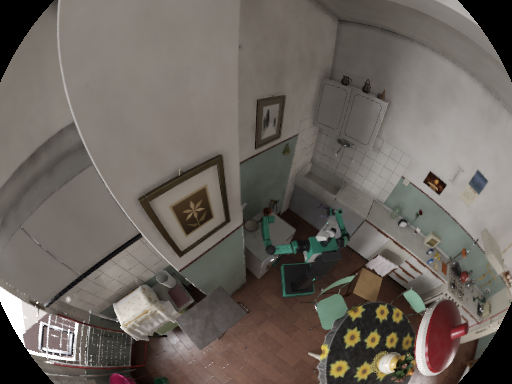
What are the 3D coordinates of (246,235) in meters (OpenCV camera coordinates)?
(-0.106, 0.486, 1.831)

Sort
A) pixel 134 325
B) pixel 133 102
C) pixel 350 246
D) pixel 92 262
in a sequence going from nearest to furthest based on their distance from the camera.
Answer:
pixel 133 102, pixel 92 262, pixel 134 325, pixel 350 246

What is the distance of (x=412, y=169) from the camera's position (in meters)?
1.42

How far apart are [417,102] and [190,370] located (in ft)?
13.33

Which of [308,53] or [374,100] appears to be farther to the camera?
[374,100]

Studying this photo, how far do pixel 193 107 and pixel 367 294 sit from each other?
242.3 centimetres

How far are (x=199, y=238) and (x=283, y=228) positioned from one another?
1.35 metres

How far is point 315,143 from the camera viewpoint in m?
2.37

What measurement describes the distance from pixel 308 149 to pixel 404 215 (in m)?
1.76

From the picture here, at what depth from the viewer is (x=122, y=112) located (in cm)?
25.7

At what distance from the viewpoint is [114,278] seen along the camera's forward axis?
88.1 centimetres

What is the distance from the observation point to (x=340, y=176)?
7.627 ft

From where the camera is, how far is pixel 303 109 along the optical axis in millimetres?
1627

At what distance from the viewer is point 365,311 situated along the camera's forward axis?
1.11 metres

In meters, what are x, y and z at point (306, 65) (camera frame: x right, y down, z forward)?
(0.482, -1.208, 1.235)

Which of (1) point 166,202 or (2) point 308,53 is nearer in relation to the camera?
(1) point 166,202

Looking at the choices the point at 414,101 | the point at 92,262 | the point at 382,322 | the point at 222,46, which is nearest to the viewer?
the point at 222,46

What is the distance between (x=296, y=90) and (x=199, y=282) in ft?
5.88

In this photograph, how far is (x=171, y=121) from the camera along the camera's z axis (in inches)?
14.41

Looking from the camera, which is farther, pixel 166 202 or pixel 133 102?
pixel 166 202

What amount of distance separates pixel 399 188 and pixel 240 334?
2.78 m

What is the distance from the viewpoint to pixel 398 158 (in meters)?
1.52

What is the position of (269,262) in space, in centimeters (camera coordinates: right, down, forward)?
(15.8, 82.4, 184.1)
